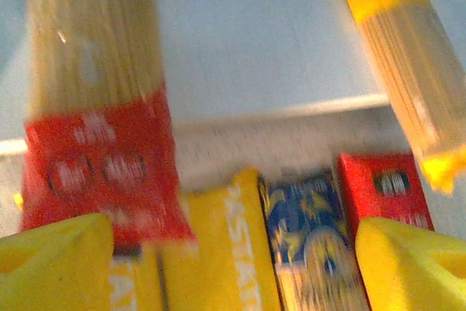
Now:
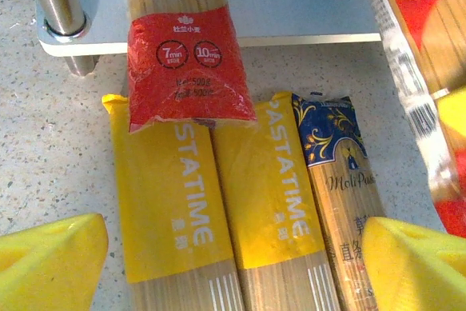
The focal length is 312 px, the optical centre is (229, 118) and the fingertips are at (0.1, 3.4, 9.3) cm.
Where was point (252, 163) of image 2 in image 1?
[203, 274]
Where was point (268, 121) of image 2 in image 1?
[226, 214]
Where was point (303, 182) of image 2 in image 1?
[267, 295]
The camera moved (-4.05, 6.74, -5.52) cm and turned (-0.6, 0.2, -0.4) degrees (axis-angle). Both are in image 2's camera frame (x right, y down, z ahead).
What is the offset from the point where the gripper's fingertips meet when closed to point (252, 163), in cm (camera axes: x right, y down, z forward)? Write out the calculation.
In image 1: (203, 274)
Lens distortion: small
With the camera's turn undone = (203, 274) rotated by (0.6, -0.2, 0.4) degrees = (201, 270)
Disparity in y = 270 - 163 = 107 px
Pixels from centre = 270 - 118 = 152 px
Depth = (focal length · move down - pixels from centre · move ahead) / disparity = (312 · 6.74 - 152 · (-5.52)) / 107 = (2102.88 - (-839.04)) / 107 = 2941.92 / 107 = 27.5 cm
Right of the camera = (x - centre x) · depth / focal length = (252 - 229) · 27.5 / 312 = 2.0 cm
Down from the camera = (y - centre y) · depth / focal length = (163 - 118) · 27.5 / 312 = 4.0 cm
Offset = (right, down, depth) - fingertips = (2.0, 4.0, 27.5) - (0.1, 3.4, 9.3) = (1.9, 0.6, 18.2) cm
Between the fingers? no
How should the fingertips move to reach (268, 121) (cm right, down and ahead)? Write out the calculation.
In image 1: (226, 214)
Lens distortion: small
With the camera's turn undone = (226, 214) rotated by (0.6, -0.2, 0.4) degrees = (224, 210)
Disparity in y = 210 - 121 = 89 px
Pixels from centre = 210 - 118 = 92 px
Depth = (focal length · move down - pixels from centre · move ahead) / disparity = (312 · 6.74 - 92 · (-5.52)) / 89 = (2102.88 - (-507.84)) / 89 = 2610.72 / 89 = 29.3 cm
Right of the camera = (x - centre x) · depth / focal length = (268 - 229) · 29.3 / 312 = 3.7 cm
Down from the camera = (y - centre y) · depth / focal length = (121 - 118) · 29.3 / 312 = 0.3 cm
Offset = (right, down, depth) - fingertips = (3.7, 0.3, 29.3) - (0.1, 3.4, 9.3) = (3.6, -3.1, 20.0) cm
Between the fingers? no
